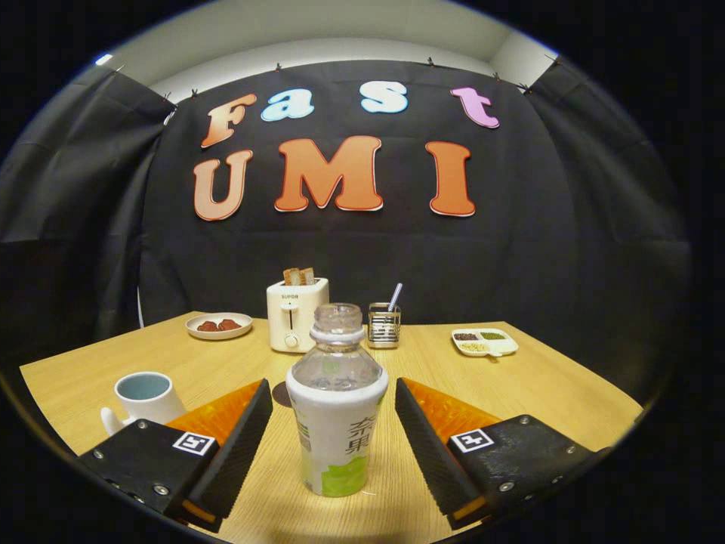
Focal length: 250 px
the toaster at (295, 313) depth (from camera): 487 mm
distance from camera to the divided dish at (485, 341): 498 mm
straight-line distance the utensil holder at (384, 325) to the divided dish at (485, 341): 242 mm
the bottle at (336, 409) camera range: 113 mm
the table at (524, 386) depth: 317 mm
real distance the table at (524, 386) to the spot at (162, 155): 1689 mm
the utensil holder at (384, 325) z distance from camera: 541 mm
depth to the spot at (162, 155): 829 mm
